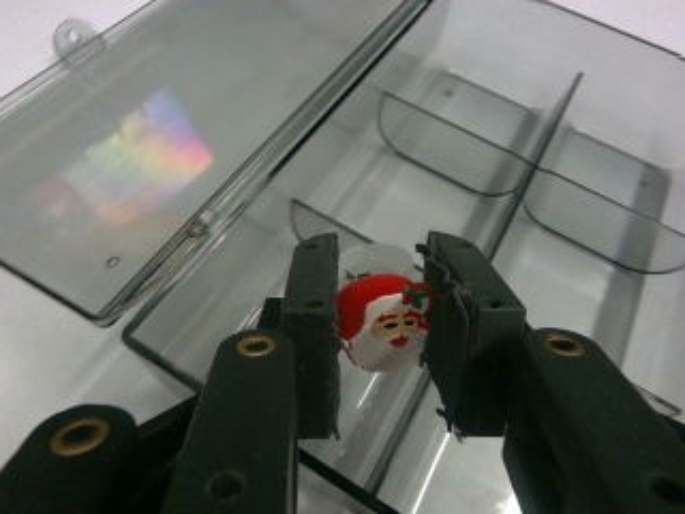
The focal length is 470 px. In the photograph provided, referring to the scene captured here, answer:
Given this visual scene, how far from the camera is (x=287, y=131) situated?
0.128 m

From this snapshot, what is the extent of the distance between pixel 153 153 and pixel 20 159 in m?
0.047

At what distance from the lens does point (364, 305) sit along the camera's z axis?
0.266ft

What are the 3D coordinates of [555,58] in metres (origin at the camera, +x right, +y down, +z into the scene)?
(0.085, -0.079, 0.186)

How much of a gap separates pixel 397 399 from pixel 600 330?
0.076 m

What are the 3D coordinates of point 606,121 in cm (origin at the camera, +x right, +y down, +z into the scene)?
(11.0, -5.7, 19.3)

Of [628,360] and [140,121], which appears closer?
[628,360]

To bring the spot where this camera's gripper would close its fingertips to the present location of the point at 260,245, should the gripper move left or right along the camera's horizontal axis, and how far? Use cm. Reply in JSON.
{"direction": "left", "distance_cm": 3.5}

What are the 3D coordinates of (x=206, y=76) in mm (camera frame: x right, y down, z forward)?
(-59, -78, 200)

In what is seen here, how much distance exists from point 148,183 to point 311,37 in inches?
4.28

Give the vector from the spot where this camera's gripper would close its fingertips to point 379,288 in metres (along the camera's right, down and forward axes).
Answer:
(-0.002, -0.002, -0.032)

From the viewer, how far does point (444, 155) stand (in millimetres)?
173

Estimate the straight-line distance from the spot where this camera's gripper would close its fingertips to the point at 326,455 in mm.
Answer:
48

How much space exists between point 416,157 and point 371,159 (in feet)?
0.057

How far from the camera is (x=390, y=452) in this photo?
0.127 m

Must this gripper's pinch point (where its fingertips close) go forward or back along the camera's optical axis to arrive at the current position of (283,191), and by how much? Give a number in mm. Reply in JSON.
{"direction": "forward", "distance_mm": 36}

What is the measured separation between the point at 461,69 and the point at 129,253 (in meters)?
0.161

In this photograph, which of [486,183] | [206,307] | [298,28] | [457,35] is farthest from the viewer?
[298,28]

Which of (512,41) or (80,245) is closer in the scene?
(80,245)

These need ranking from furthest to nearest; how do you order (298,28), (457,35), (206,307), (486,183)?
(298,28)
(457,35)
(486,183)
(206,307)

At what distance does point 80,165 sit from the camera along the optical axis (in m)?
0.170

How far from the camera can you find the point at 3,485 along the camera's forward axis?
4.9 centimetres

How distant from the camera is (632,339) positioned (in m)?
0.156

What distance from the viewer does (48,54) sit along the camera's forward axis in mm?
198

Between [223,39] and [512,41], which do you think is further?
[223,39]

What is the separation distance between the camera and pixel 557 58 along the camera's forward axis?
18.6 cm

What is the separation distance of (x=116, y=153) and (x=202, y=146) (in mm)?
32
